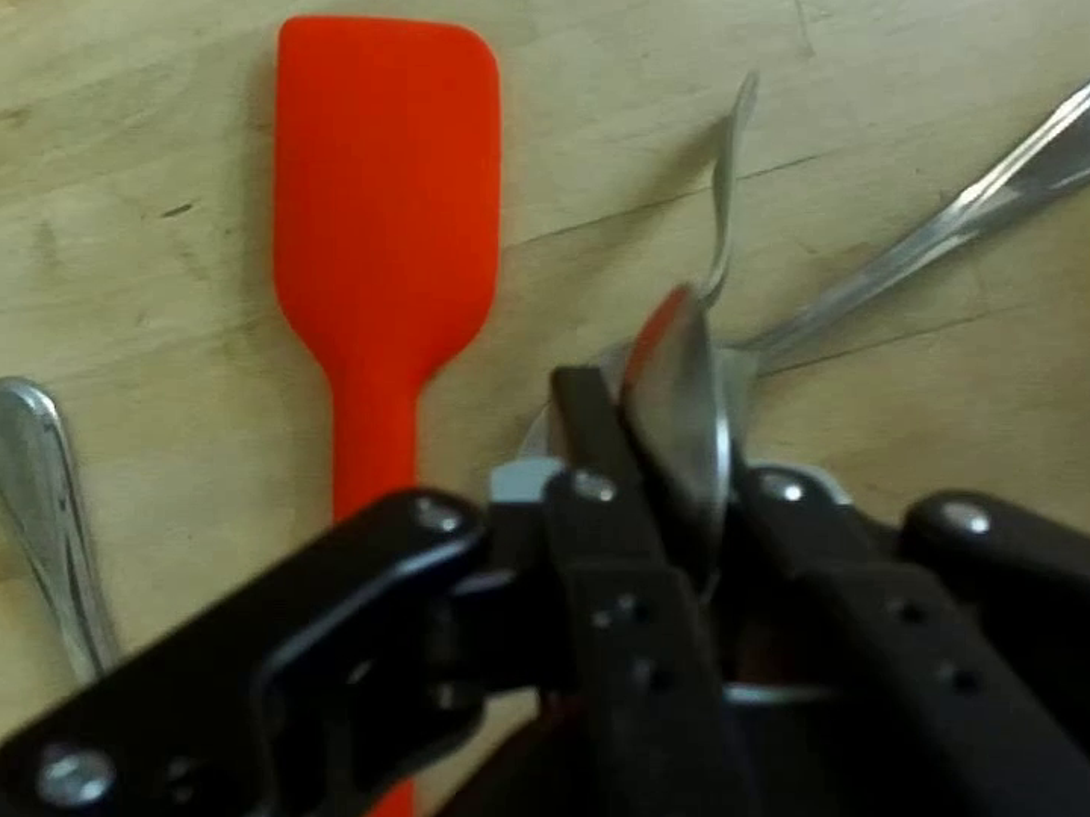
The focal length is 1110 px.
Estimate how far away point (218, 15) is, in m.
0.279
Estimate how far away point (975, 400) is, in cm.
26.0
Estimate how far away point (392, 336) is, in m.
0.269
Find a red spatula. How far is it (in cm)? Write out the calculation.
Position in the image: (389, 88)
Endpoints: (274, 267), (495, 267)
Apparent size = 495 - 274 = 221 px
Actual size ≈ 5.4 cm
Depth = focal length * actual size / apparent size = 1110 * 5.4 / 221 = 27.1 cm
